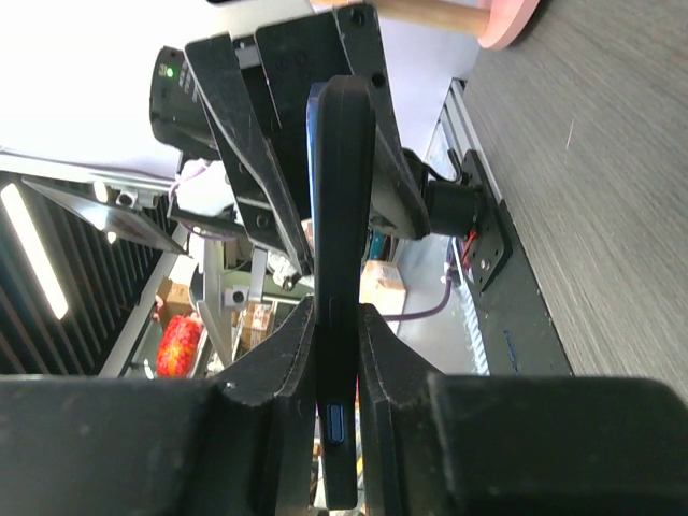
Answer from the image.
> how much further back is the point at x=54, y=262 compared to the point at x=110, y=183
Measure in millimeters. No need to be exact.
about 2018 mm
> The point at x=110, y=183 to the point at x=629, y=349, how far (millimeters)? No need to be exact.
about 866 mm
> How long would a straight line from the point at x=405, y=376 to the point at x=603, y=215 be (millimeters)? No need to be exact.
about 268 mm
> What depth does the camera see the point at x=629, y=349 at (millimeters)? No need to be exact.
about 244 mm
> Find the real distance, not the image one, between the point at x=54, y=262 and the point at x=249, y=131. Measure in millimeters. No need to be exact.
about 3276 mm
